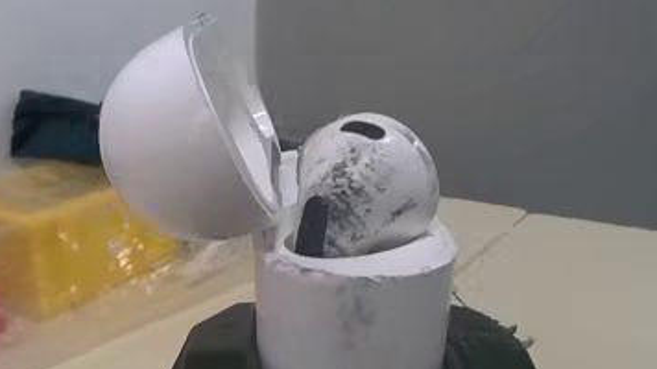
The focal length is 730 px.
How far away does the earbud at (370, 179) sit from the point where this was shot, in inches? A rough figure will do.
Its depth is about 3 in.
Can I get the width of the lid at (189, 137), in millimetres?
Around 17 mm, I'd say.
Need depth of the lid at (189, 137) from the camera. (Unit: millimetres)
Somewhere near 68 mm.
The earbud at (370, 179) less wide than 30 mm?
Yes
